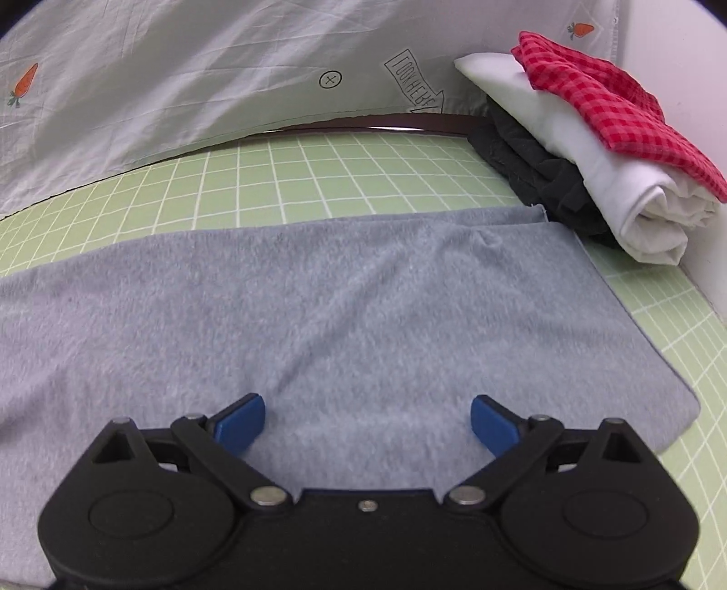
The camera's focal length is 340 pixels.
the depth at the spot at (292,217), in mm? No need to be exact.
266
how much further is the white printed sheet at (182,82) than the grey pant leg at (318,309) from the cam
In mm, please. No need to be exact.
81
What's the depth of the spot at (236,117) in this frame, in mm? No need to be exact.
331
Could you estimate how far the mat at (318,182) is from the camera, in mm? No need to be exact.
313
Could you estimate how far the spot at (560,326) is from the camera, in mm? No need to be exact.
210
